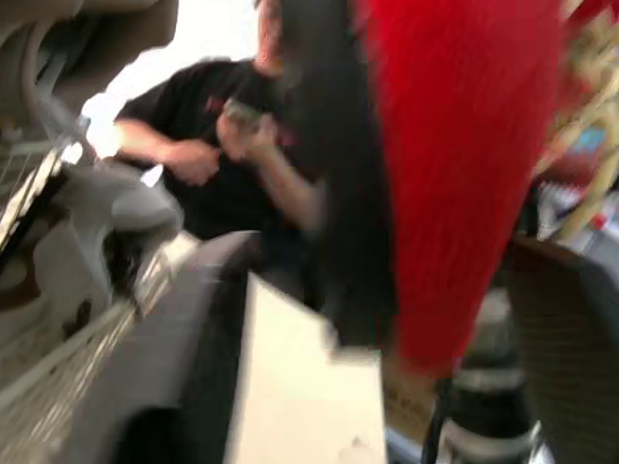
Less than 40 millimeters between the lens and the red shoe near (458, 90)? (Y/N)
Answer: N.
Estimate the camera's range to the spot at (363, 463). Use millimetres. Leave out the unit.
Answer: 511
Can you tell how far the spot at (390, 29) is from the camera (millimetres)? Leave out the unit.
Answer: 73
So how far away from us is the spot at (447, 249) in this picture (millimetres)? Leave out the unit.
Answer: 84
From this vantage point, how far off is the spot at (24, 11) (millimetres)? Leave out the unit.
Answer: 167
The spot at (504, 188) closer than the spot at (80, 167)? (Y/N)
Answer: Y.
What depth does the camera see the spot at (37, 319) at (millimetres)? Leave out the unit.
Answer: 232
